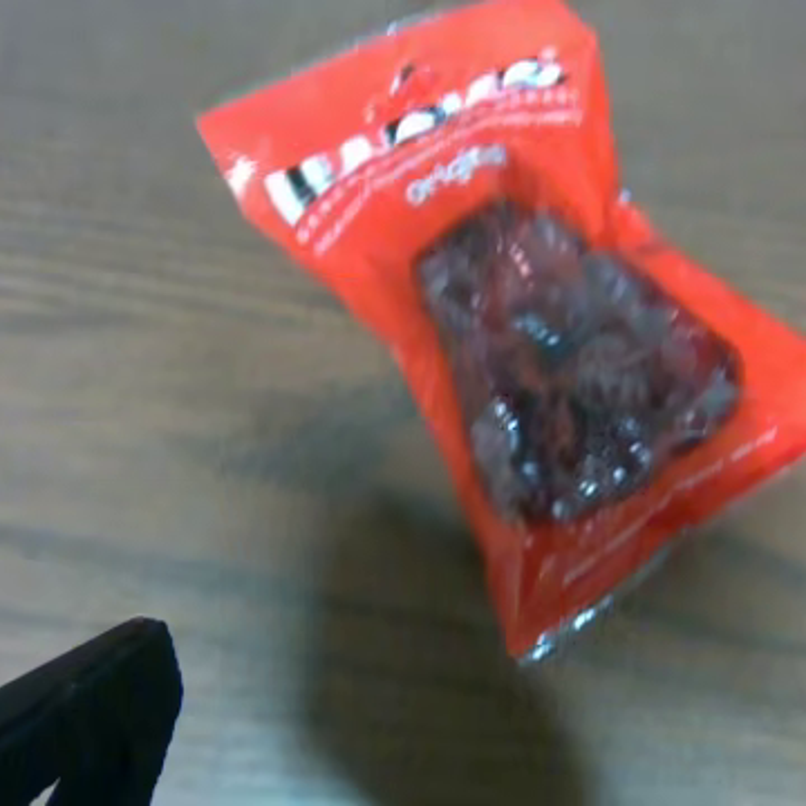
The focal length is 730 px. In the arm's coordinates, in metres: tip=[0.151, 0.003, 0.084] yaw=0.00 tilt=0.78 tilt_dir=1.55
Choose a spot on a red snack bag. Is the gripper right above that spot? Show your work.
Red snack bag: at (623, 395)
Where the gripper would land: (495, 656)
Offset right in the image ≈ 0.029 m
Offset up in the image ≈ 0.059 m
Image right, in the arm's axes = (cos(yaw), sin(yaw)) = (cos(0.00), sin(0.00)) = (1.000, 0.000)
Image up, in the arm's axes = (-sin(yaw), cos(yaw)) = (0.000, 1.000)
Move = offset right × image right + offset up × image up = 0.029 × (1.000, 0.000) + 0.059 × (0.000, 1.000) = (0.029, 0.059) m
New position = tip + move = (0.151, 0.003) + (0.029, 0.059) = (0.180, 0.062) m
Length of the move = √(0.029² + 0.059²) = 0.066 m
Lined up (within 0.02 m)? 0.066 ≥ 0.02, so no
